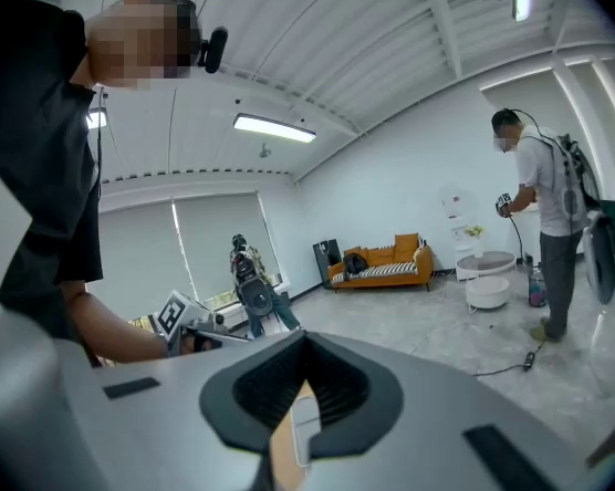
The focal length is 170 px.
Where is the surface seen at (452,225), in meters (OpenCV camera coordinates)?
(1.942, -0.290, 1.795)

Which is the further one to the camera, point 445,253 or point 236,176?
point 236,176

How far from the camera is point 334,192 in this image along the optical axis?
3375 mm

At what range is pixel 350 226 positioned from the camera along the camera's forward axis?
10.825ft

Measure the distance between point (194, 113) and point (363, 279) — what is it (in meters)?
3.240

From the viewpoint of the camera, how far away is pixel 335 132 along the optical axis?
2663 mm

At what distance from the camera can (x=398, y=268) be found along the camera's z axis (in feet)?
7.224

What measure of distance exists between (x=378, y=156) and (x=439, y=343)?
9.160ft

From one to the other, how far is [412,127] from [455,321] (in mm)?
2706

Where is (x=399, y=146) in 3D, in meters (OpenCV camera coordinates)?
(1.470, -1.605, 2.253)

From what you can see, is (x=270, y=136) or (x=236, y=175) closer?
(x=270, y=136)

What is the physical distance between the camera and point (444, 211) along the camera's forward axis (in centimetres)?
192.6

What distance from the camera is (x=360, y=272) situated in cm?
272.4

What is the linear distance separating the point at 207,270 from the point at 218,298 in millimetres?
527

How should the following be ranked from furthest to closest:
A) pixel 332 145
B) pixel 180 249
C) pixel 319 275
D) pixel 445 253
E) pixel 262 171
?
pixel 319 275 → pixel 262 171 → pixel 332 145 → pixel 180 249 → pixel 445 253

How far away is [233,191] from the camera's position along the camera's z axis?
3155mm

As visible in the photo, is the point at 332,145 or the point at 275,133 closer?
the point at 275,133

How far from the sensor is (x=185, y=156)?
2038mm

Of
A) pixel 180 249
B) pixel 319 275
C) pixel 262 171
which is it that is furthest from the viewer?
pixel 319 275

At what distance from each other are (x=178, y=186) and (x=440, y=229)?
4.328 metres

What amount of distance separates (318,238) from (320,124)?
2410 millimetres

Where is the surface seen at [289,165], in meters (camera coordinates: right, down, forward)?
(-0.409, -1.785, 3.505)

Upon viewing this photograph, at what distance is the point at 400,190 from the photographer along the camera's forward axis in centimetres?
242.8
